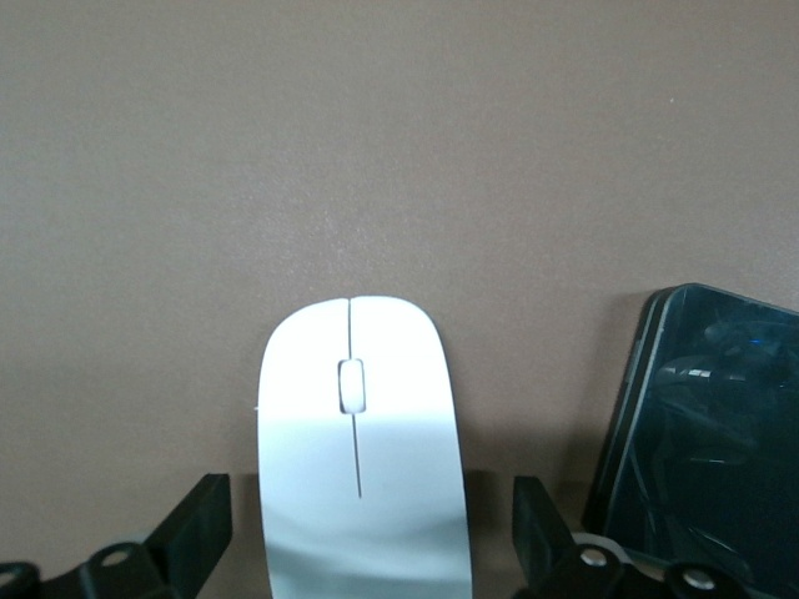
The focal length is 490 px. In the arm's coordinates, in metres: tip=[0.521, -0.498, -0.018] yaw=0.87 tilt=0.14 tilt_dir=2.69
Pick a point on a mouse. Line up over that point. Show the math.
Mouse: at (362, 471)
Where the gripper would land: (373, 487)
Error right in the picture: about 0.001 m
Error up in the picture: about 0.015 m
Picture right, in the arm's axes = (cos(yaw), sin(yaw)) = (cos(0.87), sin(0.87)) = (0.645, 0.764)
Picture up, in the arm's axes = (-sin(yaw), cos(yaw)) = (-0.764, 0.645)
Move = error right * picture right + error up * picture up = 0.001 * (0.645, 0.764) + 0.015 * (-0.764, 0.645) = (-0.011, 0.010) m
New position = tip + move = (0.521, -0.498) + (-0.011, 0.010) = (0.510, -0.488) m
Length of the move = sqrt((-0.011)^2 + 0.010^2) = 0.015 m
Lined up to begin with (within 0.02 m)? 0.015 < 0.02, so yes
